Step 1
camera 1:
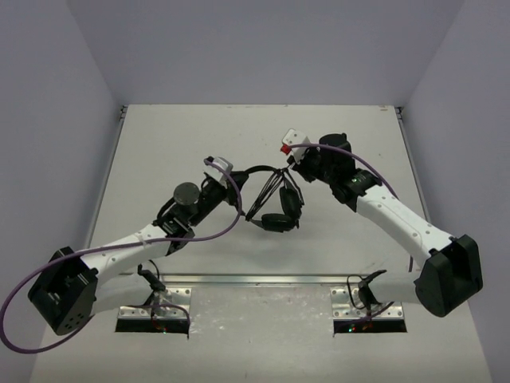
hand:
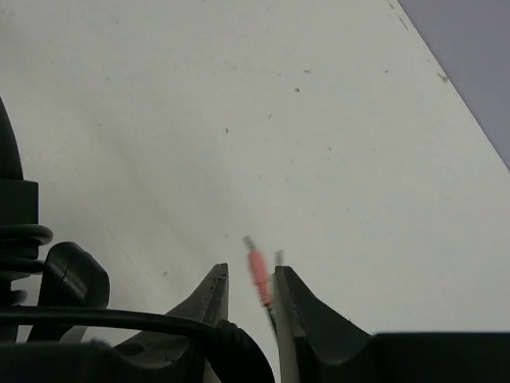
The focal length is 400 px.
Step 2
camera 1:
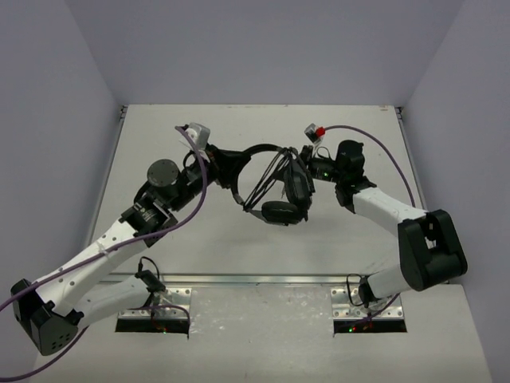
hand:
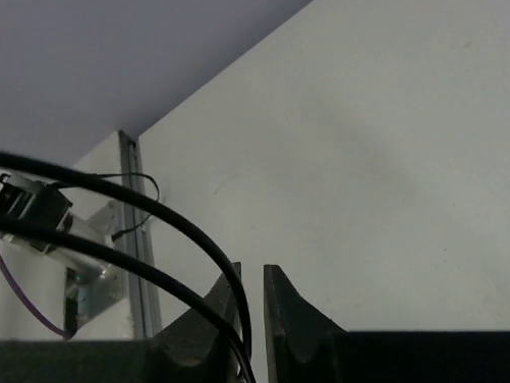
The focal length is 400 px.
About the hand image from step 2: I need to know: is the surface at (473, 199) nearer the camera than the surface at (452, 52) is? yes
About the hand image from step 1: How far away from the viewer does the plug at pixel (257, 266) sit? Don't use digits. thirty-seven centimetres
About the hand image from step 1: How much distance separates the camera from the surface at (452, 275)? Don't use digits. forty-five centimetres
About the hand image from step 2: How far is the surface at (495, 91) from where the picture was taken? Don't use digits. thirty-nine centimetres
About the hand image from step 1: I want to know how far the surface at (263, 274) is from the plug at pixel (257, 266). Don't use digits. one centimetre
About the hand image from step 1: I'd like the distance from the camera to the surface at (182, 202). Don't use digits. thirty-five centimetres
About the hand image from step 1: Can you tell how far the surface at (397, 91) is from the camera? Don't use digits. forty-eight centimetres
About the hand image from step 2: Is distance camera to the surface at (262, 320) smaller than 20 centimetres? no
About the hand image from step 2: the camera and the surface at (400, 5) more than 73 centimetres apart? no
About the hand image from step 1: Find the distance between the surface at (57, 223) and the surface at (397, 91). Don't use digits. thirty-nine centimetres
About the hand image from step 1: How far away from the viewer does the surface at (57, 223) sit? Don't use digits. thirty-one centimetres
